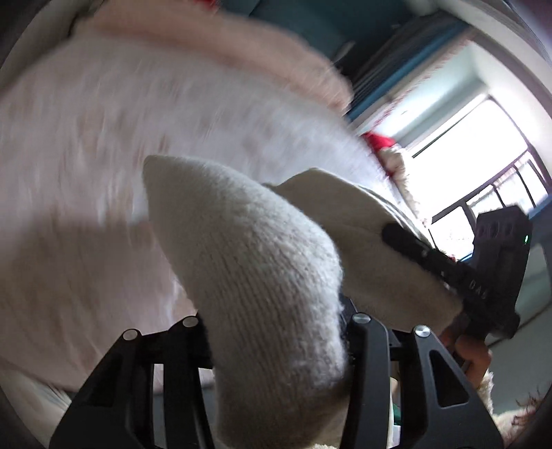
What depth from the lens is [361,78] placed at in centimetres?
167.3

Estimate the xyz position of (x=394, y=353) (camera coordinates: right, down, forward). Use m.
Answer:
(0.047, 0.050, 0.064)

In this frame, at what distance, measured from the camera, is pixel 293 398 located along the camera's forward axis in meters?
0.053

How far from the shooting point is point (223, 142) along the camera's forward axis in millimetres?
437

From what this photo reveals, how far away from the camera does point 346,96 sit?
1397mm

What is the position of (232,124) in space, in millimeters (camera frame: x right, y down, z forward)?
(-113, -259, 491)

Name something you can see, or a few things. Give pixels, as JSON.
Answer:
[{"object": "bed", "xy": [87, 172]}]

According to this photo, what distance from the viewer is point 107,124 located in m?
0.267

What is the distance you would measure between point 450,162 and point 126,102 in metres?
3.056

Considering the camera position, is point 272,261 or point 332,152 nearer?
point 272,261

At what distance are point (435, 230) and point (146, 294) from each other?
112.76 inches

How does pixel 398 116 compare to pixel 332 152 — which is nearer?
pixel 332 152

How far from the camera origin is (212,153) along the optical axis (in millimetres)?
400

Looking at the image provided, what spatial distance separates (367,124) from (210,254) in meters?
2.295

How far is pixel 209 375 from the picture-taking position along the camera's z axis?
0.208 meters

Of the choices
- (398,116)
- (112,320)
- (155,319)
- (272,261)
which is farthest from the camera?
(398,116)

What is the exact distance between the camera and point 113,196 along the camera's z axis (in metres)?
0.236

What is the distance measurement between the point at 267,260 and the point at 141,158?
33.5cm
